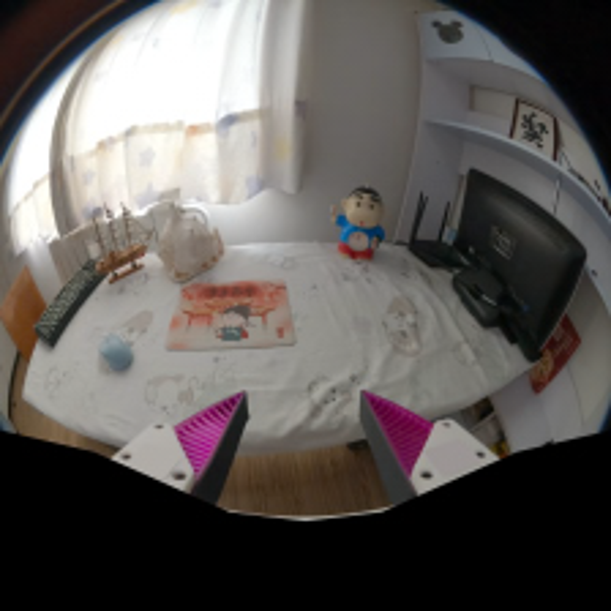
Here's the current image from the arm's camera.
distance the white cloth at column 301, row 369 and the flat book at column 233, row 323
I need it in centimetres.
Best guess: 17.2 cm.
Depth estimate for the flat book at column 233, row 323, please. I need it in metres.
Somewhere near 0.474 m.
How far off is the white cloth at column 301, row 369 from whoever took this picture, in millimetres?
It's roughly 410 mm from the lens.
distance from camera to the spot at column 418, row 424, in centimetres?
It's about 9.7 cm away.
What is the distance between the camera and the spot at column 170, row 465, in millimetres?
Maybe 61 mm.
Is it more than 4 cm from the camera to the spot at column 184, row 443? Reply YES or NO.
YES
